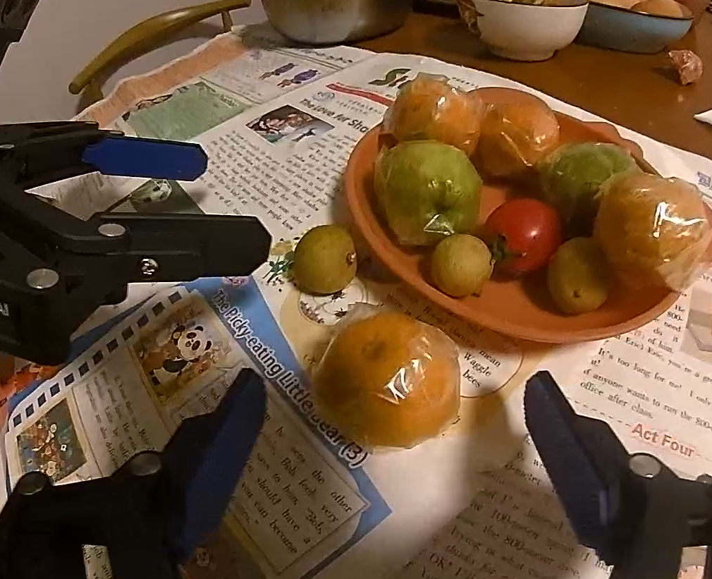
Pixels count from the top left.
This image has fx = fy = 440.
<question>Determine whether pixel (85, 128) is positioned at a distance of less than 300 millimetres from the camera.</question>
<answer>yes</answer>
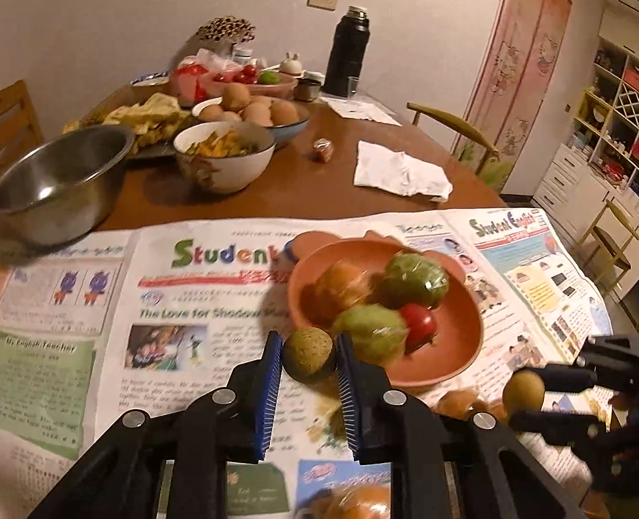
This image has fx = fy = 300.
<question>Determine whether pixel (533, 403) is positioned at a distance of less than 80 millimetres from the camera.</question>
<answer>no</answer>
